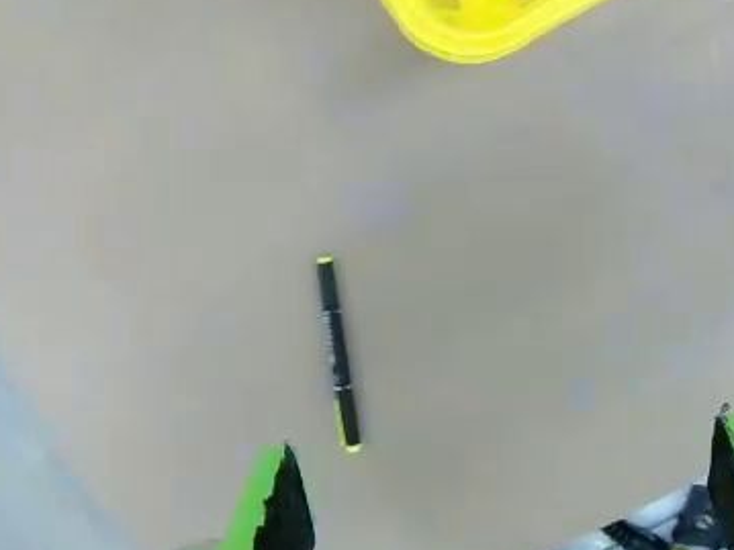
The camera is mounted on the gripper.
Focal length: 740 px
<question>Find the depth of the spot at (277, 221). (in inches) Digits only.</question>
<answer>18</answer>
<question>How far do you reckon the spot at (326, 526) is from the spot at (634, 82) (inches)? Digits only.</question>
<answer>14</answer>
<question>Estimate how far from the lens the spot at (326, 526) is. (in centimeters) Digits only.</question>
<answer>52</answer>
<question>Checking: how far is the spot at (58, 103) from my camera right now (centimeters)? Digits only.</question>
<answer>47</answer>
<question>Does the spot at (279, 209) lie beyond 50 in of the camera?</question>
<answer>no</answer>
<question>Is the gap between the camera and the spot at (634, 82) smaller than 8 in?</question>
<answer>no</answer>
